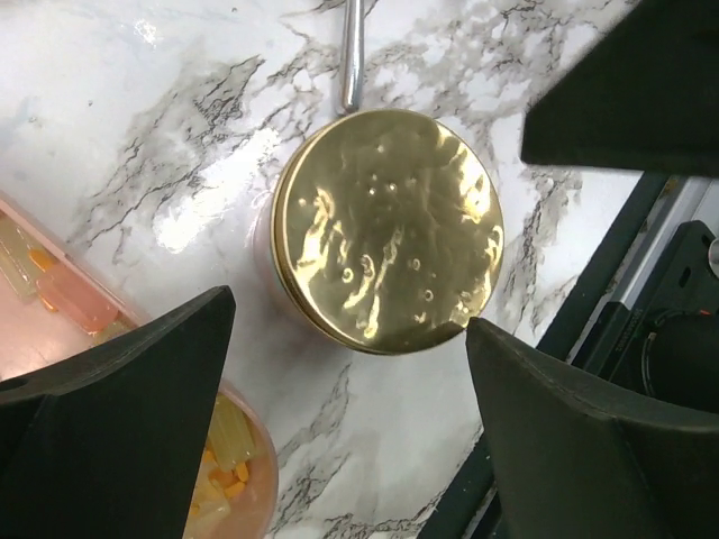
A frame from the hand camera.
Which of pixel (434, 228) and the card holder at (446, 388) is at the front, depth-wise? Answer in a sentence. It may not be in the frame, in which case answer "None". None
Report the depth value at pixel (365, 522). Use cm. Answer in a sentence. It's about 20.4 centimeters away.
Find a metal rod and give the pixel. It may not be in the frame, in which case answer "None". (352, 51)
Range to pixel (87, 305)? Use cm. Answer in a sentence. Pixel (87, 305) sits about 16.1 centimeters away.
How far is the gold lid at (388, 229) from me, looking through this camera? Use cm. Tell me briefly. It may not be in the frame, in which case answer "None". 14.6 centimeters, roughly.
